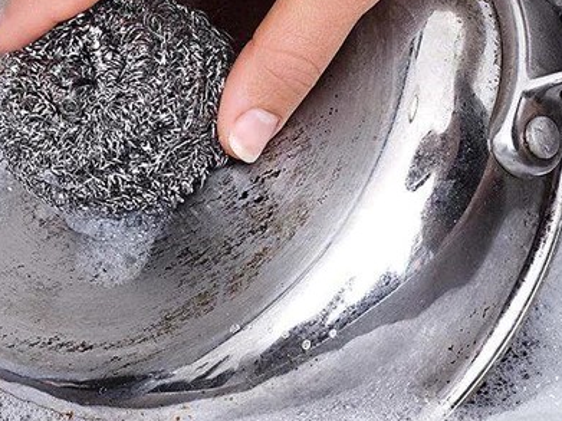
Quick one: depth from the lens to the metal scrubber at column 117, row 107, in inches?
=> 26.1
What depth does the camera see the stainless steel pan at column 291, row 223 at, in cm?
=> 66.6
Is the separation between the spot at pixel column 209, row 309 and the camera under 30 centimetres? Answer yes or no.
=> no
